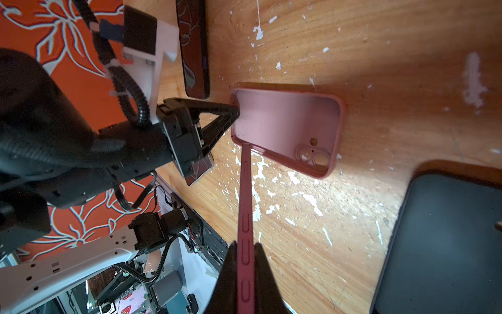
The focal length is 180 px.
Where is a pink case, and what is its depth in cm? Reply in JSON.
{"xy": [285, 121], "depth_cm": 19.9}
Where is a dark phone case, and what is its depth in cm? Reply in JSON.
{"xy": [194, 73], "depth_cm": 30.0}
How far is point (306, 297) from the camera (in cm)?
23.3
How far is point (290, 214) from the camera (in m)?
0.223
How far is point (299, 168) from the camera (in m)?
0.193
